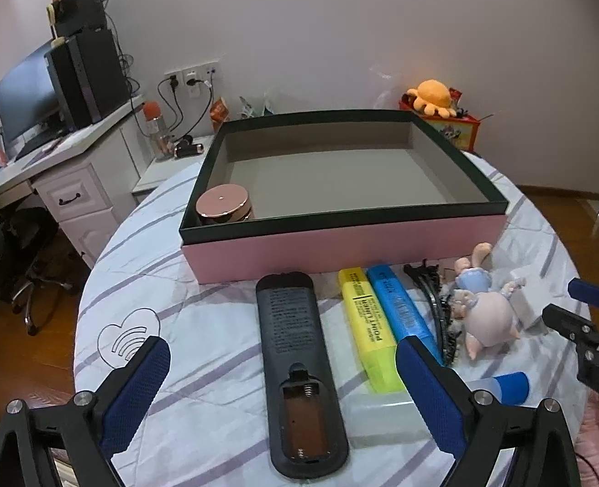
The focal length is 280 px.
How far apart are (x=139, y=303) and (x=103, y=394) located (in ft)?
0.557

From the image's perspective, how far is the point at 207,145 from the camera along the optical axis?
1091 millimetres

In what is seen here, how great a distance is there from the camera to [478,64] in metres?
0.951

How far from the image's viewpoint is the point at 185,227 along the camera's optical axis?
19.9 centimetres

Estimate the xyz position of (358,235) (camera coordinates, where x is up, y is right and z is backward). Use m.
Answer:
(0.006, 0.043, -0.205)

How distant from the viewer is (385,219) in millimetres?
198

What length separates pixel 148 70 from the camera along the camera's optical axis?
92.2cm

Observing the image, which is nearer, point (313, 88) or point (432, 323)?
point (432, 323)

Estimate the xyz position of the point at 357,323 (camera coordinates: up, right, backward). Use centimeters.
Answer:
(-5.3, 3.9, -18.1)

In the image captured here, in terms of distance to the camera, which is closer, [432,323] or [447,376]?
[447,376]

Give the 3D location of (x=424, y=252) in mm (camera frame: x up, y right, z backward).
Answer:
(-7, 106, -223)

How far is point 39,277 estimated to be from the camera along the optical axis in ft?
3.276

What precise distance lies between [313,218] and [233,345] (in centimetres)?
10.4

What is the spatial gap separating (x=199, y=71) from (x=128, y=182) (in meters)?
0.547

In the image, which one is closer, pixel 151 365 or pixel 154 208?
pixel 151 365

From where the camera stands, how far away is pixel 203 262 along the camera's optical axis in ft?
0.691

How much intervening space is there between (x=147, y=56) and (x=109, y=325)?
3.964 feet

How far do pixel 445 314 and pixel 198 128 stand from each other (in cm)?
123.6

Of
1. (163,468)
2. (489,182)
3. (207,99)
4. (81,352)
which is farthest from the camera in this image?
(207,99)

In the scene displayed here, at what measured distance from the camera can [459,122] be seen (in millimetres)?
953

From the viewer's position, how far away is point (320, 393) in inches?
5.76

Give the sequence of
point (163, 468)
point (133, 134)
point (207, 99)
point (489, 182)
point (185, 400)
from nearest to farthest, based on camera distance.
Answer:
point (163, 468)
point (185, 400)
point (489, 182)
point (133, 134)
point (207, 99)

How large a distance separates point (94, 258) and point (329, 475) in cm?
116.3
